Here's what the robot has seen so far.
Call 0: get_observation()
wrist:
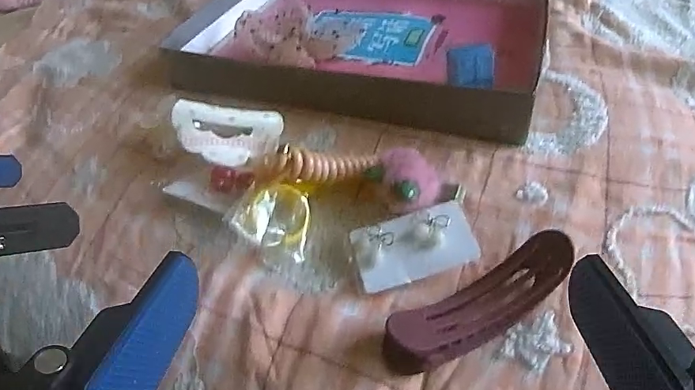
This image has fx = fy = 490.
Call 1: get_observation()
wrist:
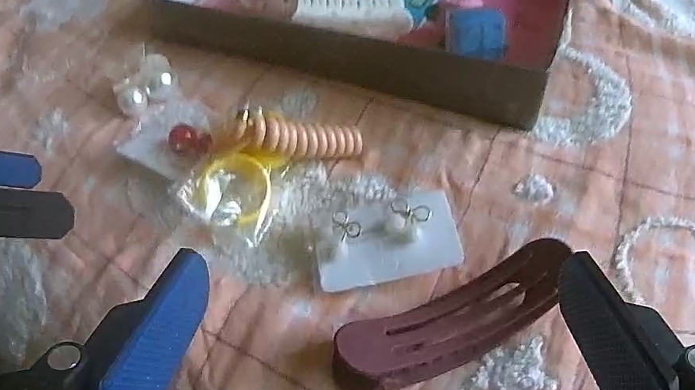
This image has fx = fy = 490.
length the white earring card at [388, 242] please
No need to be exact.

Roughly 6 centimetres

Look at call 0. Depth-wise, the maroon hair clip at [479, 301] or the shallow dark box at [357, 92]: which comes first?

The maroon hair clip

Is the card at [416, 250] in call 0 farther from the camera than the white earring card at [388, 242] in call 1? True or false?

True

